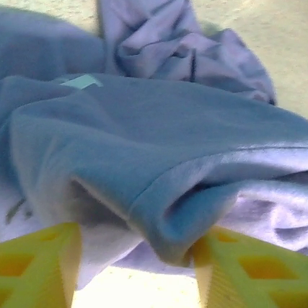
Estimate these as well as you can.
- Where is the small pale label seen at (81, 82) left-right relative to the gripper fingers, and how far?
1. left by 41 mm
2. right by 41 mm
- 1. left by 41 mm
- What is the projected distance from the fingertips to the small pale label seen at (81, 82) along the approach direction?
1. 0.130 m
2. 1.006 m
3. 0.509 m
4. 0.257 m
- 1. 0.130 m
